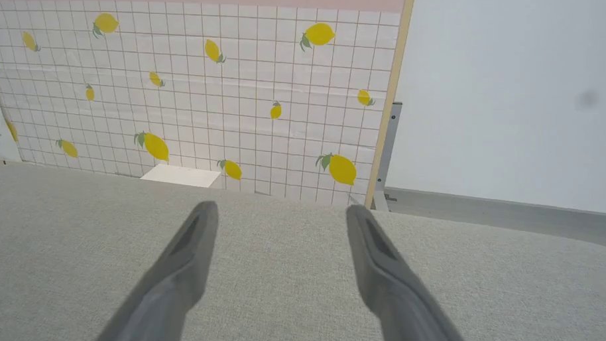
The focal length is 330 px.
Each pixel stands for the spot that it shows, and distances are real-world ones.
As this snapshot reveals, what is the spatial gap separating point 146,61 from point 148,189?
58.4cm

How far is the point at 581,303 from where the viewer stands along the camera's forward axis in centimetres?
32.1

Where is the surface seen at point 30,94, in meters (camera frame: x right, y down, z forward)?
(-0.886, -0.250, 0.973)

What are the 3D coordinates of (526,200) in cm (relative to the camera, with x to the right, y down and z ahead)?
(69.9, 9.5, 108.7)

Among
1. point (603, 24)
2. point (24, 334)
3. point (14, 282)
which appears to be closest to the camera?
point (24, 334)

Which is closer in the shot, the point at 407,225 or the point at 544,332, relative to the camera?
the point at 544,332

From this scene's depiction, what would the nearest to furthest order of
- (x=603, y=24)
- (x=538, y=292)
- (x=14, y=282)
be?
(x=14, y=282)
(x=538, y=292)
(x=603, y=24)

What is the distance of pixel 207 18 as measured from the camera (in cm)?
82.6

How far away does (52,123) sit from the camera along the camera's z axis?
3.314 ft

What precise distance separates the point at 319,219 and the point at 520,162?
0.890 metres

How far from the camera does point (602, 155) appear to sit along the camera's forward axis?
1.002 m

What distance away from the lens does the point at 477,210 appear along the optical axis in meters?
1.118

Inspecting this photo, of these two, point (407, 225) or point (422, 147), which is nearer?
point (407, 225)

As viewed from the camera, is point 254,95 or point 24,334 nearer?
point 24,334

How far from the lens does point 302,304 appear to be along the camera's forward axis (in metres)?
0.279

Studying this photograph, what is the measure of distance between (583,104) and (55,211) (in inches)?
48.77

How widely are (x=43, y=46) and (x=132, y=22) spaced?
32.0 cm

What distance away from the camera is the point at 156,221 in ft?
1.229

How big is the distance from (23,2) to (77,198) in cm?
83.6

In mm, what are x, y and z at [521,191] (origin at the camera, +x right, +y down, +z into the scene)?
(678, 67, 1078)

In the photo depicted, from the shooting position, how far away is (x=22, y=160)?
1083 mm

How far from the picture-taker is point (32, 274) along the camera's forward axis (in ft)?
0.907

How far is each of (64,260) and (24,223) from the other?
0.106m
